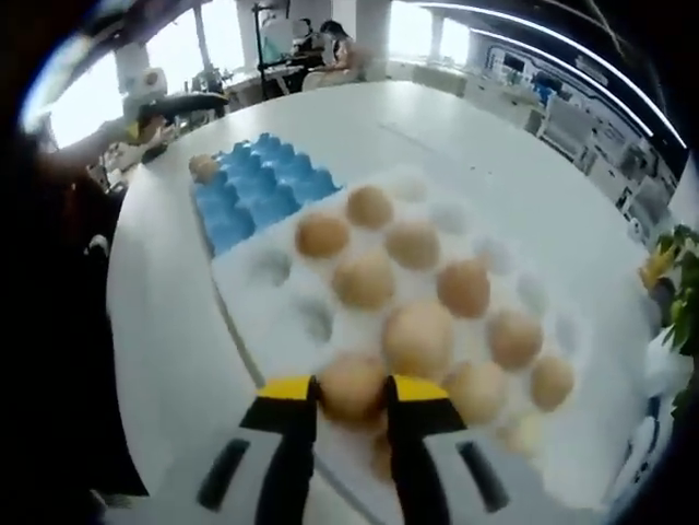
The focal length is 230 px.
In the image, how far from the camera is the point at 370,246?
0.174 metres

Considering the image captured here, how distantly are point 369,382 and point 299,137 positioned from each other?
41.4 centimetres

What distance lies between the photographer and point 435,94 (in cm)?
66.1

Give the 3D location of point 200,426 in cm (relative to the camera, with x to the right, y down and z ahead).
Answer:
(-12.0, 12.3, 11.9)

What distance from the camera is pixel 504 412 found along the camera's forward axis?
0.318 ft

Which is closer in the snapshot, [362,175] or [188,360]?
[188,360]

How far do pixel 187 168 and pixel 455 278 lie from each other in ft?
1.610

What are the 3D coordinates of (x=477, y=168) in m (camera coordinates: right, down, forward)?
(0.208, -0.168, 0.314)

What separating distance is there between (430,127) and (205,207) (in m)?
0.457

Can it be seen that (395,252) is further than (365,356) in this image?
Yes

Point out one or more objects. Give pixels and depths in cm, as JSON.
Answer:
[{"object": "white tray", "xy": [252, 318], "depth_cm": 14.3}, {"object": "blue egg tray", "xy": [252, 196], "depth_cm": 21.9}]

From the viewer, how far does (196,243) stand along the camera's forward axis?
0.222m

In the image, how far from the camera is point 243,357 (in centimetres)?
15.6

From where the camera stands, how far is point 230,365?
151mm

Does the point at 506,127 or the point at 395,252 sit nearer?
the point at 395,252

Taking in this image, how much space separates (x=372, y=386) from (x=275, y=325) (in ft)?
0.248

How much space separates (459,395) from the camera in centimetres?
10.7

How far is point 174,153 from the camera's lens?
41.0 cm
